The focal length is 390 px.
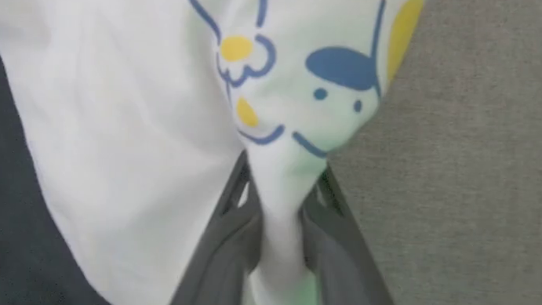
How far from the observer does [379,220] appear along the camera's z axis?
15.9 centimetres

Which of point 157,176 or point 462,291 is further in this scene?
point 462,291

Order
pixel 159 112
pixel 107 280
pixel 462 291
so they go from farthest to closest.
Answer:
pixel 462 291 > pixel 107 280 > pixel 159 112

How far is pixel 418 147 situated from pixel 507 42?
6.5 centimetres

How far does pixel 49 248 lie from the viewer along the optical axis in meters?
0.154

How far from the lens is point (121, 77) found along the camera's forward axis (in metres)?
0.115

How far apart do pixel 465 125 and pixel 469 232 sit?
43mm

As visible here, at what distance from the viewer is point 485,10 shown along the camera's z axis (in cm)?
16.8

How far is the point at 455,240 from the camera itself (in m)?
0.157

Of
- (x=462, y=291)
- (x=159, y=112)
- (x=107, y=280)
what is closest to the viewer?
(x=159, y=112)

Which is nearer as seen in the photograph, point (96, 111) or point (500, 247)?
point (96, 111)

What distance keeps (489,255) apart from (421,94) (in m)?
0.070

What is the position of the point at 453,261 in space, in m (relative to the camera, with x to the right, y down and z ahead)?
(0.072, 0.043, 0.157)

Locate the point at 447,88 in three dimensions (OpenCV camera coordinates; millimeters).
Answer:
(76, -28, 164)

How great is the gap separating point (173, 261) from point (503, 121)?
14.2cm

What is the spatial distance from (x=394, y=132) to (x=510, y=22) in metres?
0.076

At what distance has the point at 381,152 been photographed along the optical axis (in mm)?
162

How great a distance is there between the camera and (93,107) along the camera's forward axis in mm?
121

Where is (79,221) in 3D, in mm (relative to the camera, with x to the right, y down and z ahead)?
(-62, 22, 130)

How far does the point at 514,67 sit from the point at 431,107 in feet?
0.142

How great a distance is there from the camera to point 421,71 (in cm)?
16.5

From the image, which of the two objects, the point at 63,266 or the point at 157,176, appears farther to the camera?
the point at 63,266

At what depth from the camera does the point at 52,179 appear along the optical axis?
0.135 m
